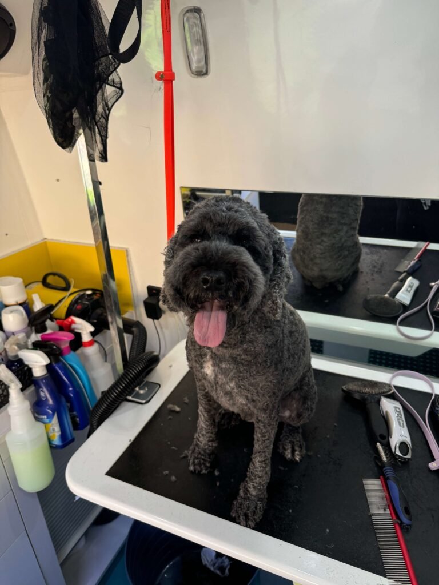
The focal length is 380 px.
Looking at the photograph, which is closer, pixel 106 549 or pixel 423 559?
pixel 423 559

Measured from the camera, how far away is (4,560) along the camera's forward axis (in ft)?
3.51

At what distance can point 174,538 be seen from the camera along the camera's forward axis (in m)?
1.38

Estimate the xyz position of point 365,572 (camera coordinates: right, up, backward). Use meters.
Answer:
(0.27, -0.51, -0.70)

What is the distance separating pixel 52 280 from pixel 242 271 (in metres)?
1.26

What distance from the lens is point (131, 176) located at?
1.37m

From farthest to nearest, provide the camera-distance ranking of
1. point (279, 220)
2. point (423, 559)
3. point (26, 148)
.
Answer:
point (26, 148) > point (279, 220) > point (423, 559)

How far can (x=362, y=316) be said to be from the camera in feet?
4.28

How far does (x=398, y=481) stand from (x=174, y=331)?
3.33 ft

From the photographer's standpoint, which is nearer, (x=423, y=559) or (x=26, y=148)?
(x=423, y=559)

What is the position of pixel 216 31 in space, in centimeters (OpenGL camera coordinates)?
(-1, 71, -104)

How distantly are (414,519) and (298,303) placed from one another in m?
0.76

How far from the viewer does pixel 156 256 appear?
1.50 meters

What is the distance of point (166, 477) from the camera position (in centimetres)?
91

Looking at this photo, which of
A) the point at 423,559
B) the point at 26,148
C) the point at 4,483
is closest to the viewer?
the point at 423,559

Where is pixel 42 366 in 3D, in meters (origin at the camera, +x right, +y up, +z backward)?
(-0.50, -0.21, -1.07)

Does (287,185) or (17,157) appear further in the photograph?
(17,157)

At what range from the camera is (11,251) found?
153 centimetres

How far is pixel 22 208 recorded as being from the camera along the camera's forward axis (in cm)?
156

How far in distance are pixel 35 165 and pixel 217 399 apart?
121cm

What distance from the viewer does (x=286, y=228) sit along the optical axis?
51.5 inches

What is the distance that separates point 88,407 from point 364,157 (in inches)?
43.9

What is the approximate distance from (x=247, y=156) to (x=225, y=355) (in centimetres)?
66
